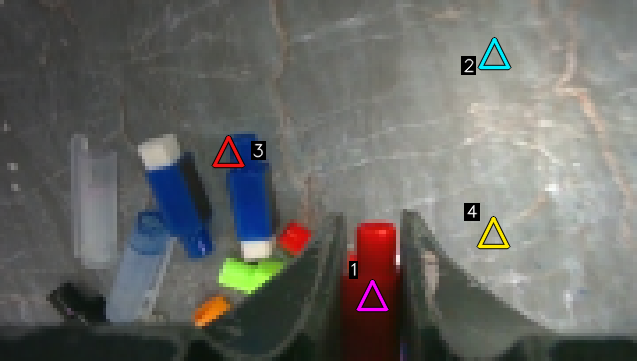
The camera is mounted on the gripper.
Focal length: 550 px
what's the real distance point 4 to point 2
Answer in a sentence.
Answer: The straight-line distance between point 4 and point 2 is 6.1 centimetres.
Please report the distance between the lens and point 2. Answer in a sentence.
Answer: The depth of point 2 is 16.4 centimetres.
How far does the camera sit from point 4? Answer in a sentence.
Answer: Seen from the camera, point 4 lies at a depth of 18.5 centimetres.
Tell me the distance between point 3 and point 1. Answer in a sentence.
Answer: Measured in 3D, the distance from point 3 to point 1 is 8.9 centimetres.
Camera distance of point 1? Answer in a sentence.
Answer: Point 1 appears at a camera distance of 11.4 centimetres.
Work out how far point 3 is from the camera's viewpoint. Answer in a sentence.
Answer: Point 3 lies at roughly 18.5 centimetres from the camera.
